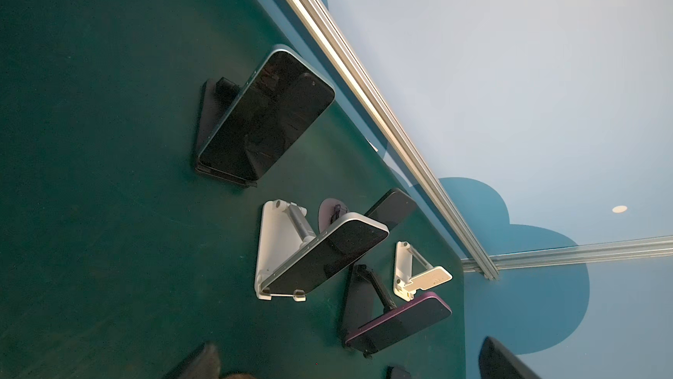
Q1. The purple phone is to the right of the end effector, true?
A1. Yes.

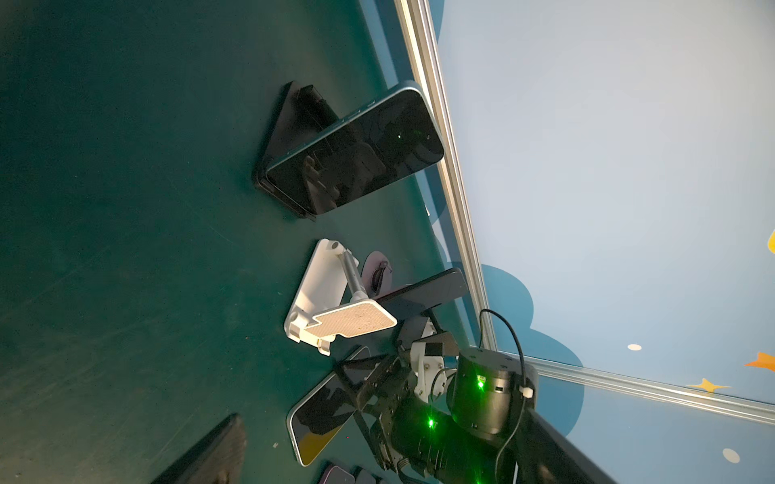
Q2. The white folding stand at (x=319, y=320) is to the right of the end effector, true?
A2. No.

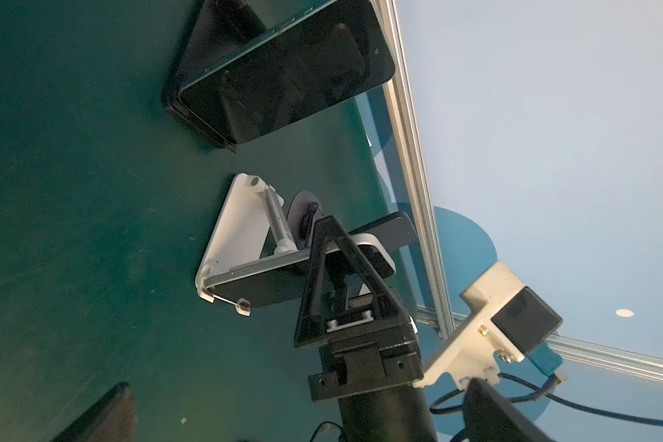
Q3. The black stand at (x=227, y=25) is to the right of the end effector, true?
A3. No.

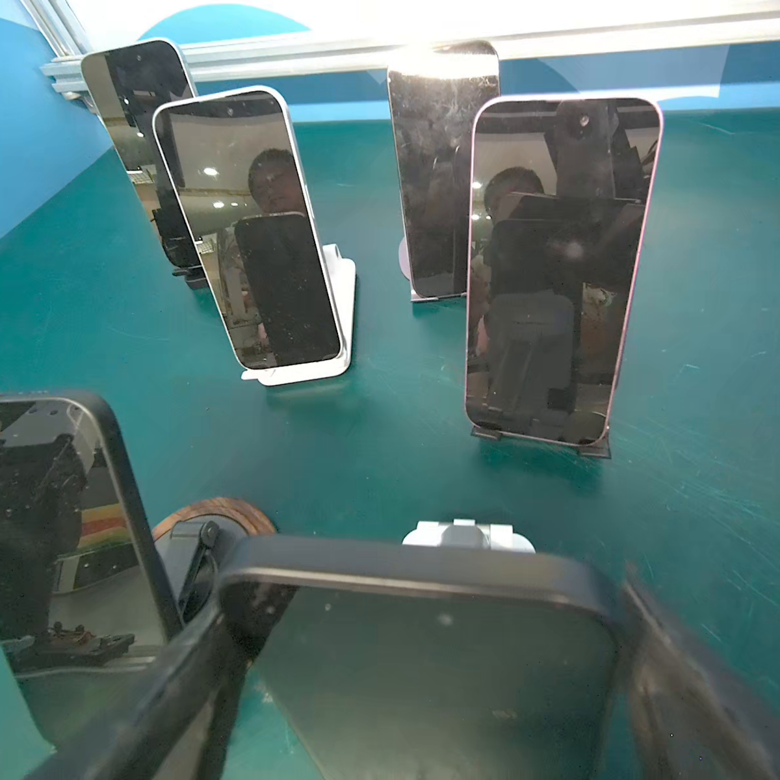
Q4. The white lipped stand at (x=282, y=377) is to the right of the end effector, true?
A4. No.

